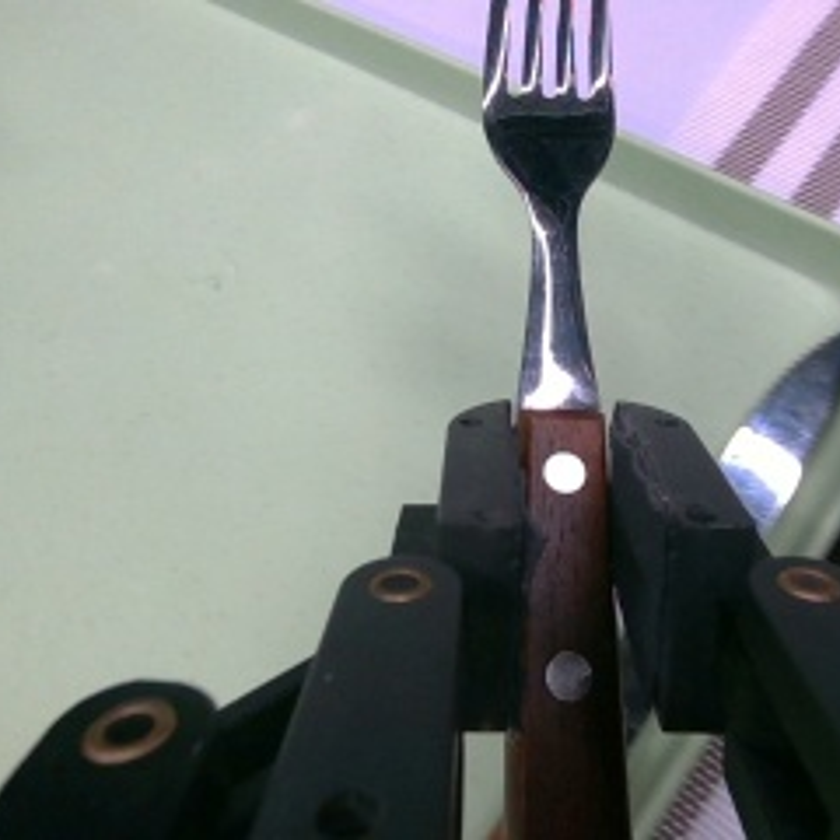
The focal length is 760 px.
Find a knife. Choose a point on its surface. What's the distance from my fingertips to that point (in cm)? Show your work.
Where the fingertips would meet: at (559, 462), depth: about 11.2 cm
Knife: at (782, 439), depth: about 16.3 cm
Ahead = object depth - fingertip depth = 16.3 - 11.2 = 5.1 cm
Right of the fingertips: about 5.2 cm
Down from the fingertips: about -0.2 cm
Total distance = sqrt(ahead^2 + right^2 + down^2) = sqrt(5.1^2 + 5.2^2 + (-0.2)^2) = 7.3 cm
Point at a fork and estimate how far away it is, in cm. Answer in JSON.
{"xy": [551, 194], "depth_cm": 11.1}
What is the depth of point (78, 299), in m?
0.22
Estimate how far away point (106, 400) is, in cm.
20.3
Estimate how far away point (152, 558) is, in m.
0.18
